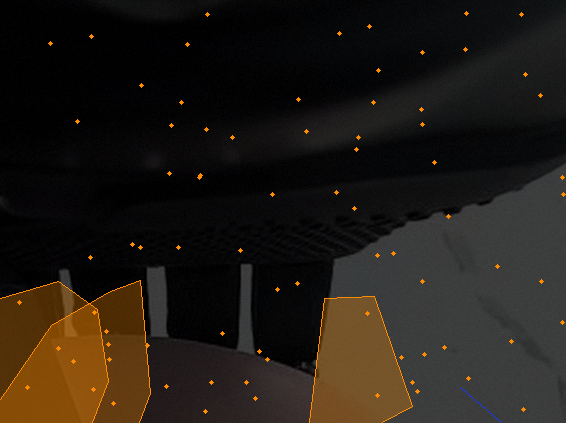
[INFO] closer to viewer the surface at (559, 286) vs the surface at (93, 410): the surface at (93, 410)
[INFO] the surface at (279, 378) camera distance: 10.9cm
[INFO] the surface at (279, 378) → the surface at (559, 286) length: 37.1cm
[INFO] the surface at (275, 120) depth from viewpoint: 6.0cm
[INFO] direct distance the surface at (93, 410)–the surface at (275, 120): 6.8cm
